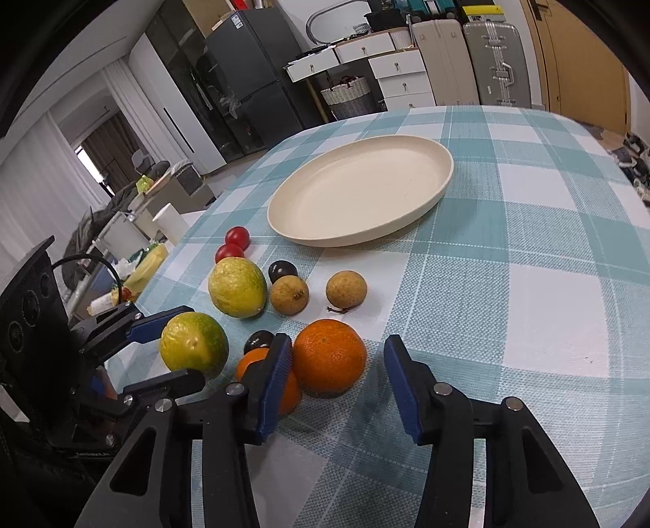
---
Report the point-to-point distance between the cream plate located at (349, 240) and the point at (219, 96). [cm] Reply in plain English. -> Looks like 304.4 cm.
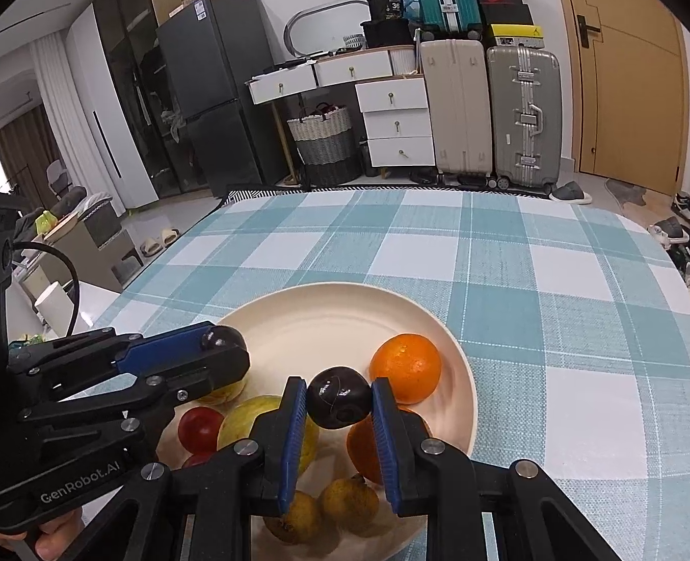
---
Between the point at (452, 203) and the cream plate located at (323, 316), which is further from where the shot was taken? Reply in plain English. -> It's the point at (452, 203).
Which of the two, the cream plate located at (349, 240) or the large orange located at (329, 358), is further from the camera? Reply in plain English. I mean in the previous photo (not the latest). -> The cream plate is further.
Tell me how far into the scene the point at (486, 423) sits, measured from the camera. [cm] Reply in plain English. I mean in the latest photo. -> It's 16.6 cm away.
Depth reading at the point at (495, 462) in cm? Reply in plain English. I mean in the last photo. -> I'd estimate 14.4 cm.
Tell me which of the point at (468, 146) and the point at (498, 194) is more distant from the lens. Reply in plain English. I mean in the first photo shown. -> That would be the point at (468, 146).
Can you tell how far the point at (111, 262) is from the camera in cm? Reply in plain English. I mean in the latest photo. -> It's 144.2 cm away.
